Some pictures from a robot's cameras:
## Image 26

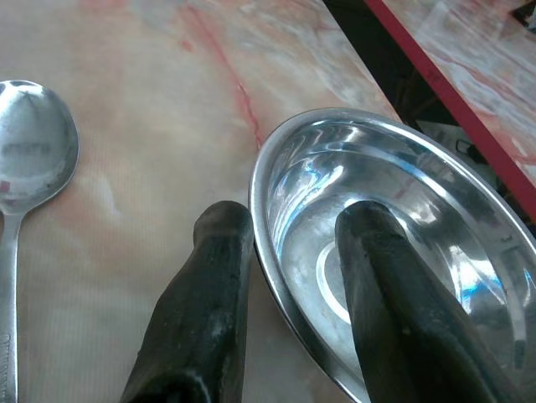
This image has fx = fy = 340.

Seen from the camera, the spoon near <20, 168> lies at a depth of 5.1 inches.
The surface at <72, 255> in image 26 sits 5.1 inches from the camera.
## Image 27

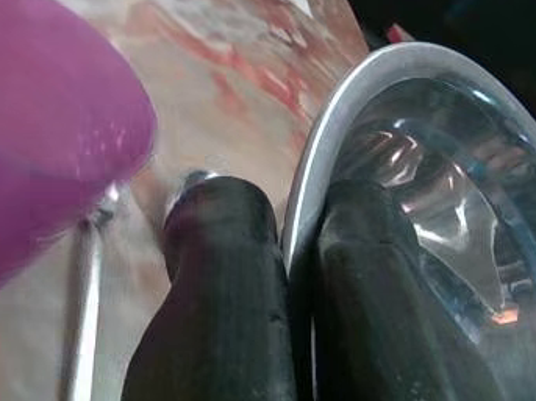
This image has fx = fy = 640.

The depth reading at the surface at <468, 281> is 7.4 inches.
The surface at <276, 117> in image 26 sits 9.0 inches from the camera.
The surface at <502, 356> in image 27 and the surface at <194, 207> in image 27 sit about 5.3 inches from each other.
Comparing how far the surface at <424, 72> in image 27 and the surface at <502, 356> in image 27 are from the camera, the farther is the surface at <502, 356> in image 27.
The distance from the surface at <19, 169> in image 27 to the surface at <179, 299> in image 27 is 3.0 inches.
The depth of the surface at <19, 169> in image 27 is 5.1 inches.
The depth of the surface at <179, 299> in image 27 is 2.7 inches.
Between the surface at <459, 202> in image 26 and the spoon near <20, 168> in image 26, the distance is 8.0 inches.
